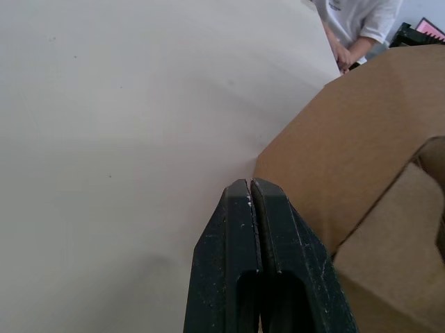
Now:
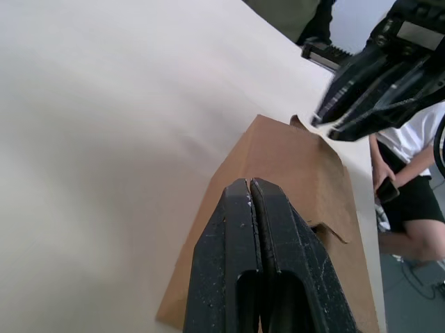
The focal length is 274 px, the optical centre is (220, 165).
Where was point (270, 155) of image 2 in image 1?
[342, 123]
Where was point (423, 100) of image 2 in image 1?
out of view
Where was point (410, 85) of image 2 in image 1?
out of view
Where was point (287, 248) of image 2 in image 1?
on the gripper
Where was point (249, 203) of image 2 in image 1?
on the gripper
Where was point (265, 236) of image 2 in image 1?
on the gripper
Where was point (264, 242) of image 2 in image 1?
on the gripper
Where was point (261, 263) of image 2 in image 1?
on the gripper
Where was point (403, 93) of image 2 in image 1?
out of view
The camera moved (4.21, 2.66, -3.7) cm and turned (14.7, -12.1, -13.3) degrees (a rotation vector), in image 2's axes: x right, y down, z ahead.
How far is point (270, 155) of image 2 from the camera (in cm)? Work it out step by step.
Same point in image 1: (342, 123)
Lens distortion: small
Without the rotation = (342, 123) rotated by (-14.7, 12.1, 13.3) degrees = (420, 233)
Disparity in x = 420 - 270 = 150 px
Pixels from centre = 420 - 220 = 200 px
Depth = (focal length * move right - pixels from centre * move ahead) / disparity = (274 * 4.21 - 200 * (-3.7)) / 150 = (1153.54 - (-740)) / 150 = 1893.54 / 150 = 12.6 cm
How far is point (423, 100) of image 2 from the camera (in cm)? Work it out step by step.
Same point in image 1: out of view, so can't triangulate
Estimated depth ~ 13.3 cm
